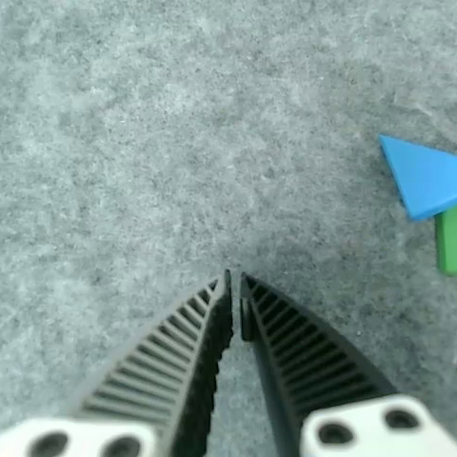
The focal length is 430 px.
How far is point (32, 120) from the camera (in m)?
0.15
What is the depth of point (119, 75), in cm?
15.9
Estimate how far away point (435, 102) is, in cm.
15.6
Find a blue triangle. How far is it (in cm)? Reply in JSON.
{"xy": [441, 176], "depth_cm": 13.6}
